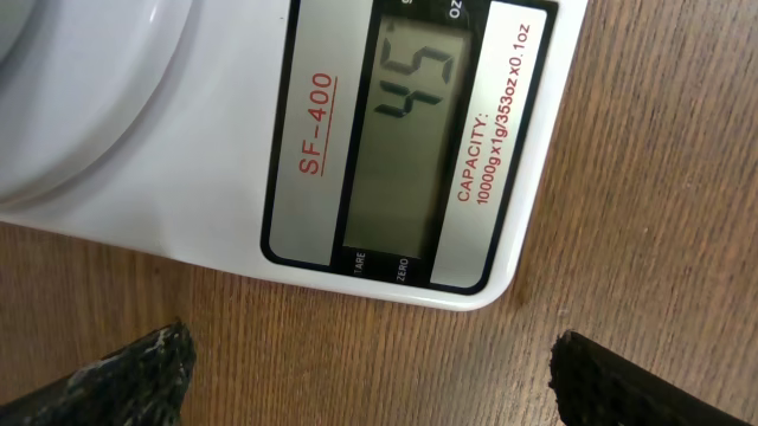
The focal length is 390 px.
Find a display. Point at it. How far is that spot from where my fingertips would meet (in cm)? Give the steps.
Where the fingertips would meet: at (376, 349), depth ≈ 9.5 cm
Display: at (422, 49), depth ≈ 8.3 cm
Forward = object depth − fingertip depth = 8.3 − 9.5 = -1.2 cm
Right of the fingertips ≈ 1.0 cm
Down from the fingertips ≈ -7.0 cm
Straight-line distance = √(forward² + right² + down²) = √((-1.2)² + 1.0² + (-7.0)²) = 7.2 cm
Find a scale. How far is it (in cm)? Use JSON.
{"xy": [296, 142], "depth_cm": 8.7}
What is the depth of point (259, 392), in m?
0.13
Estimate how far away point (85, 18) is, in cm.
7.0
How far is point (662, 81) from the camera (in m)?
0.10
